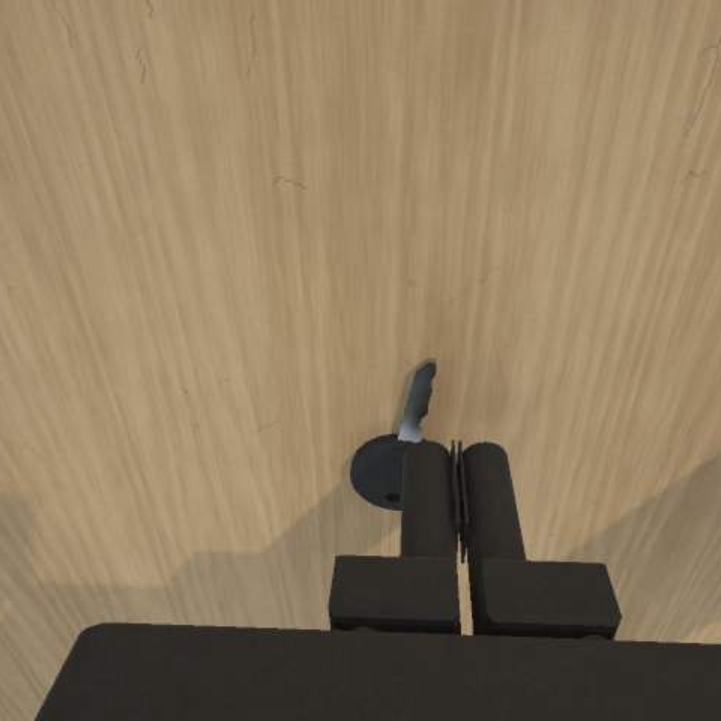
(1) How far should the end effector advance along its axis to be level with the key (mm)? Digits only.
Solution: 6
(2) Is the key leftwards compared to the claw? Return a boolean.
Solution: True
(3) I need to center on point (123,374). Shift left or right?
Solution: left
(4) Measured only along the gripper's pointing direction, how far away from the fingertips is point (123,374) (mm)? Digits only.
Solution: 8
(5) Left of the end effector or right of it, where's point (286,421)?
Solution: left
